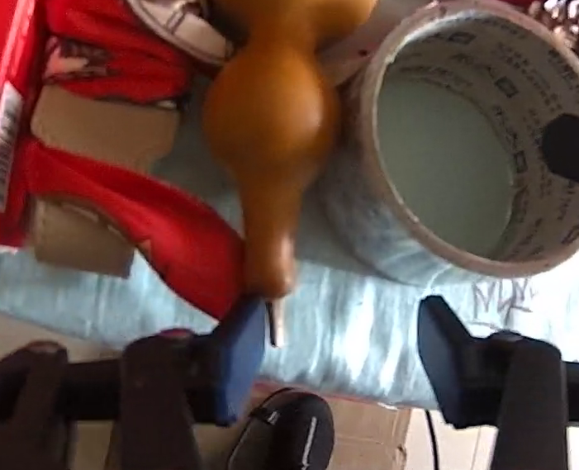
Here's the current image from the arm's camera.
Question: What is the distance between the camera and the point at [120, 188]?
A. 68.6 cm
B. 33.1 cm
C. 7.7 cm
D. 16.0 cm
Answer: D

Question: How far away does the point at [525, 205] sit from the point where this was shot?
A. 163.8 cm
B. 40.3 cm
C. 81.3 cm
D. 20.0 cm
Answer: D

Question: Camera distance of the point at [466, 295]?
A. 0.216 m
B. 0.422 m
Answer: A

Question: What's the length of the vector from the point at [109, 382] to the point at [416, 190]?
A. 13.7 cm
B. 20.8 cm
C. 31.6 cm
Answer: A

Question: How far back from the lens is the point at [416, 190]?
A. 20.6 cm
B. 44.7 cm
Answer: A

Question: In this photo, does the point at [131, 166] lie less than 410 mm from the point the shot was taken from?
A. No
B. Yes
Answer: B

